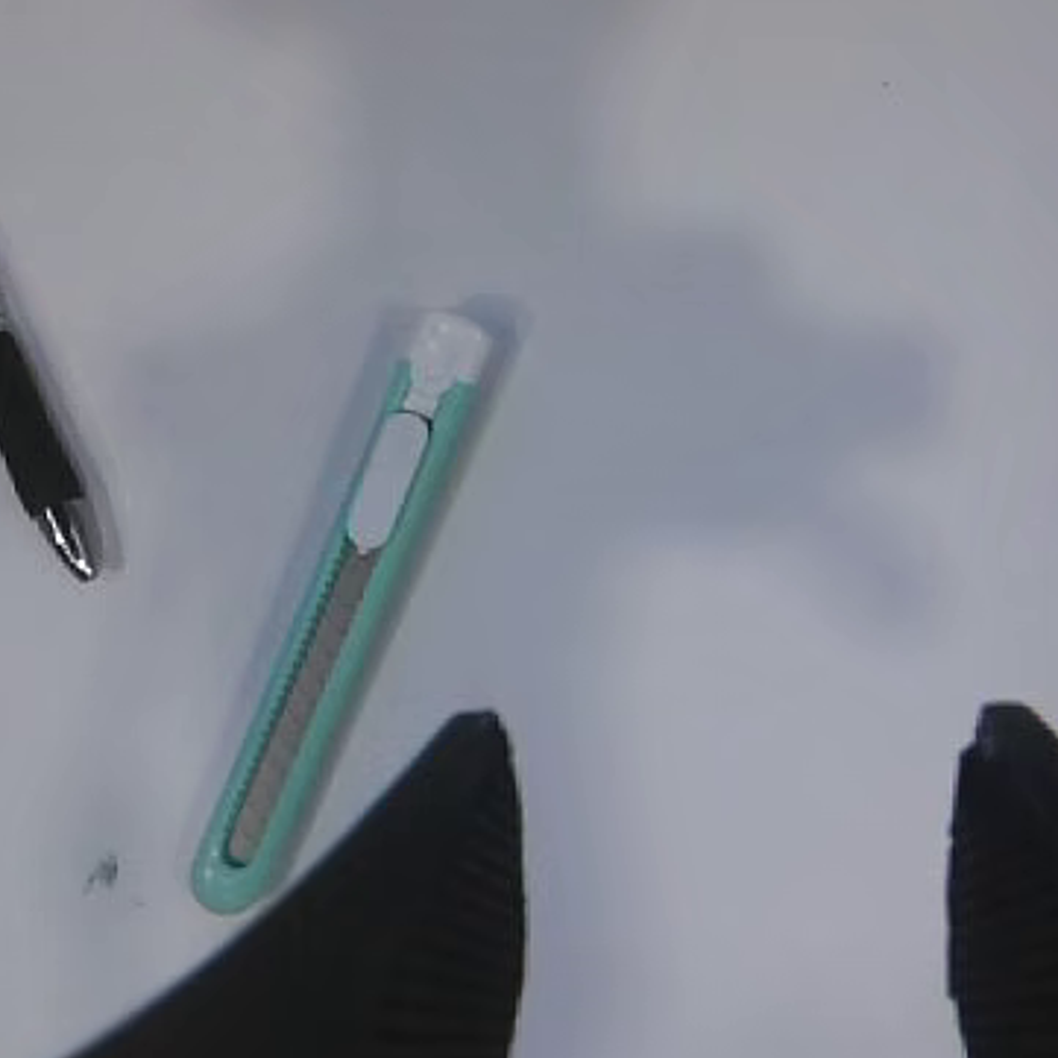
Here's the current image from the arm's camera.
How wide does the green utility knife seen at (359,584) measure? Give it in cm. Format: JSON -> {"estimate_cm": 1.7}
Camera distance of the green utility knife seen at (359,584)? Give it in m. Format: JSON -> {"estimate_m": 0.291}
